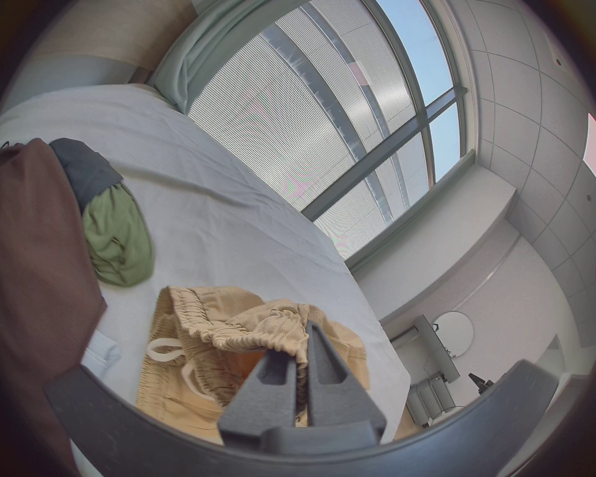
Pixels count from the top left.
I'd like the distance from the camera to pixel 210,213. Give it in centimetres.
about 36.7 cm
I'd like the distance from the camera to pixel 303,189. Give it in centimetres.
about 141.0 cm
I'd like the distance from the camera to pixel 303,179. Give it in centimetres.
about 133.9 cm
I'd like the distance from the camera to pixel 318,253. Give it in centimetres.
about 94.3 cm
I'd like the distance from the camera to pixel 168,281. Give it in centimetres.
about 18.8 cm
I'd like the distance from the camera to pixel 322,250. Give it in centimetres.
about 106.0 cm
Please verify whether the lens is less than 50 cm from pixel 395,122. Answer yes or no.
no
